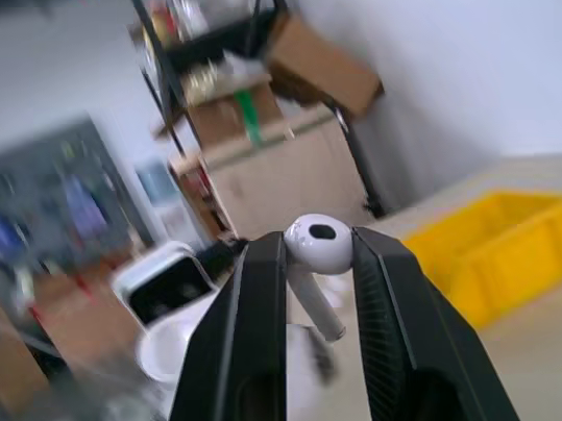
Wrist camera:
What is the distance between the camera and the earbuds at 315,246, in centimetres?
9.6 cm

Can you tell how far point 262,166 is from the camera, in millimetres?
1115 mm

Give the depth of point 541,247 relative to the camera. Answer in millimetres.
386 mm

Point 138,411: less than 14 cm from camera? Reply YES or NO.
NO

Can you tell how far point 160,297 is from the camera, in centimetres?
23.0 cm

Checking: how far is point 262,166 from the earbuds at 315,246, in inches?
40.5 in

